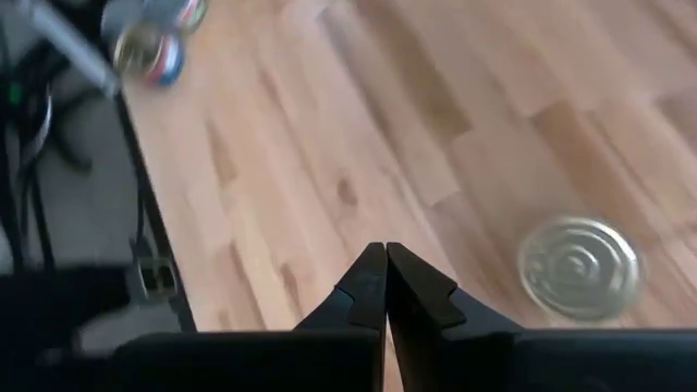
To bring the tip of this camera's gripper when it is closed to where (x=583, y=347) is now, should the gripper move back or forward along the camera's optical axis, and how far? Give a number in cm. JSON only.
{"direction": "back", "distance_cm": 7.5}

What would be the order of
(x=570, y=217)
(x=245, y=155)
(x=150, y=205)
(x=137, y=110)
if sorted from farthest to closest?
(x=137, y=110) > (x=150, y=205) > (x=245, y=155) > (x=570, y=217)

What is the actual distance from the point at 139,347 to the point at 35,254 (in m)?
2.267

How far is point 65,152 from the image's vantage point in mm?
1708

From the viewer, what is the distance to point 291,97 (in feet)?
1.427

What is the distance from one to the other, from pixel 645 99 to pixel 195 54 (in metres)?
0.536

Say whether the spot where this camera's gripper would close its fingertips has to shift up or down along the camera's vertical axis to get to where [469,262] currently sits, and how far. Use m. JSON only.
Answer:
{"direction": "down", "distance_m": 0.047}

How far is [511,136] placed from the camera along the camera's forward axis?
34.5cm

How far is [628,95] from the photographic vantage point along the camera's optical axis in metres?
0.316

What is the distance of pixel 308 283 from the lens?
15.51 inches

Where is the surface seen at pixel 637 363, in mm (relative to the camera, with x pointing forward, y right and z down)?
(35, 28, 17)

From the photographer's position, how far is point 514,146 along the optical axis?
342mm

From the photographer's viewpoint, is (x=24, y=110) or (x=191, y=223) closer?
(x=191, y=223)

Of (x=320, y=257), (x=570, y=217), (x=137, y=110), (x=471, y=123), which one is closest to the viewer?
(x=570, y=217)

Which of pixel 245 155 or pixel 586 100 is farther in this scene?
pixel 245 155

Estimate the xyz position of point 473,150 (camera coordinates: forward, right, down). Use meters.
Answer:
(0.354, 0.119, -0.045)

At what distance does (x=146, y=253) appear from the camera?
1.467ft

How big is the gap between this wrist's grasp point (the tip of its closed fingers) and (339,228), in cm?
28.4

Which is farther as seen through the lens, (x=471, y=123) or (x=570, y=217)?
(x=471, y=123)

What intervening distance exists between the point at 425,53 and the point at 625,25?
0.184m

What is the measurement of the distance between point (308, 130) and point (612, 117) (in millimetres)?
307

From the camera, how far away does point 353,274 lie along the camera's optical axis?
0.080 m

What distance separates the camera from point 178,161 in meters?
0.482

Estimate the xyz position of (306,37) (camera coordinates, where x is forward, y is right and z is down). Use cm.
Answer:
(44.0, -6.1, -19.8)

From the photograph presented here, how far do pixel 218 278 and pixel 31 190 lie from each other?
1981 millimetres

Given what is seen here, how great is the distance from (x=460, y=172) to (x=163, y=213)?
39.0 cm

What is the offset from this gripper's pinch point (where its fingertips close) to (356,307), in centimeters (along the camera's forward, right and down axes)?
(-4.4, -1.0, 0.2)
